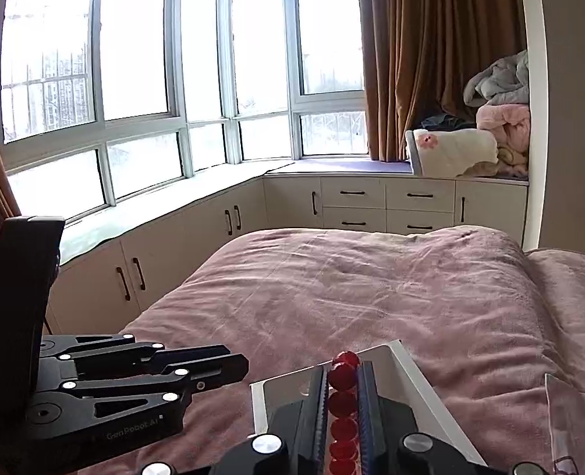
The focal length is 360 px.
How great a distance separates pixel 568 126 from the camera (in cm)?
103.6

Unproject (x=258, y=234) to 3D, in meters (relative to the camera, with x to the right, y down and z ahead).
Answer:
(-0.101, -0.010, 1.064)

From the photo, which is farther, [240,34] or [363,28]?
[240,34]

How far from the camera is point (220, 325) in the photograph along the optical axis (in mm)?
663

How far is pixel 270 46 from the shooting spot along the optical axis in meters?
2.44

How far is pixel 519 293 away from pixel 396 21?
6.448 feet

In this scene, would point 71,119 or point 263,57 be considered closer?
point 71,119

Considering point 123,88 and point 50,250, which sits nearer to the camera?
point 50,250

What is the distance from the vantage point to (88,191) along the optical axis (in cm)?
172.1

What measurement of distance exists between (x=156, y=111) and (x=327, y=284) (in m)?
1.92

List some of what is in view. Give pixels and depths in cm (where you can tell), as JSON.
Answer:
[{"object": "red bead bracelet", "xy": [343, 442]}, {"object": "white tray", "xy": [403, 355], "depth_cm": 37.3}]

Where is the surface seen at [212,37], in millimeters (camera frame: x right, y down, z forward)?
(-671, -1583, 2468)

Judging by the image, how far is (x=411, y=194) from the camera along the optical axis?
175.0 cm

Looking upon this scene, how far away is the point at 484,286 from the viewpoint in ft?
1.88

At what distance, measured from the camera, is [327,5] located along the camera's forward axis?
2.15 m

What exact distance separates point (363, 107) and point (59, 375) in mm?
2408

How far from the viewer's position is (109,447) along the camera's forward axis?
0.12 meters

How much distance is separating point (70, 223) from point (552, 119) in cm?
221.9
